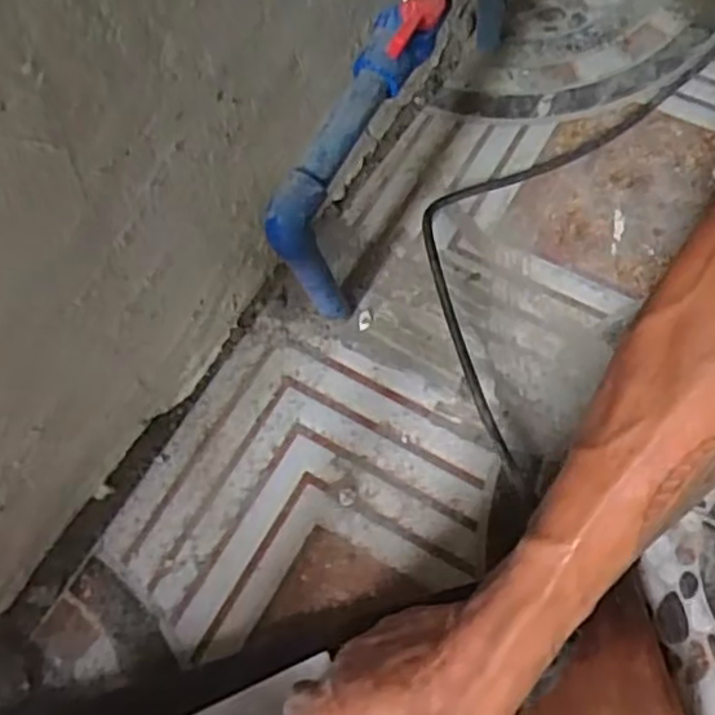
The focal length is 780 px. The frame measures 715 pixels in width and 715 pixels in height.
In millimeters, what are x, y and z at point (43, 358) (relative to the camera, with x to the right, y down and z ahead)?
(-160, -2, 432)

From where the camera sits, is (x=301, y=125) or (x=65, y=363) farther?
(x=301, y=125)

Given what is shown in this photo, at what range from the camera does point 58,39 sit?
1.110ft

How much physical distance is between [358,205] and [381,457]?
19.3 centimetres

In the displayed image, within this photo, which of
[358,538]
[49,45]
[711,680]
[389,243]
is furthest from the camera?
[389,243]

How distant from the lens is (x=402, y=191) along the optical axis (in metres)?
0.585

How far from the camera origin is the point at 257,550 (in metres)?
0.518

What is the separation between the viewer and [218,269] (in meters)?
0.524

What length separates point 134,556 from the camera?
1.753ft

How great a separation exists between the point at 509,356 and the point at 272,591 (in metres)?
0.209

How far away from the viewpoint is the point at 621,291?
1.738 feet

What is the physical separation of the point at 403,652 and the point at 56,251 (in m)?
0.249

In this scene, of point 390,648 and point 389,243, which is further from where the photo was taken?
point 389,243

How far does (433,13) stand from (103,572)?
1.301 feet

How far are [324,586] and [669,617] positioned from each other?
20.6 centimetres

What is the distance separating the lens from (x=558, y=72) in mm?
601

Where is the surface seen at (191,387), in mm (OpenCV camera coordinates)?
(-112, 19, 567)

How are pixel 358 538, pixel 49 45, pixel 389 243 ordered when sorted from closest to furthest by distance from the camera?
pixel 49 45, pixel 358 538, pixel 389 243

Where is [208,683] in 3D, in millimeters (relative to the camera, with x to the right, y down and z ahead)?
(-79, 177, 470)

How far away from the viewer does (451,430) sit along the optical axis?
1.706ft

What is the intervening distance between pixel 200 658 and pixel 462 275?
0.291m

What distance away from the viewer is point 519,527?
48.0 cm

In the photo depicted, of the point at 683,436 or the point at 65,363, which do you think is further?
the point at 65,363
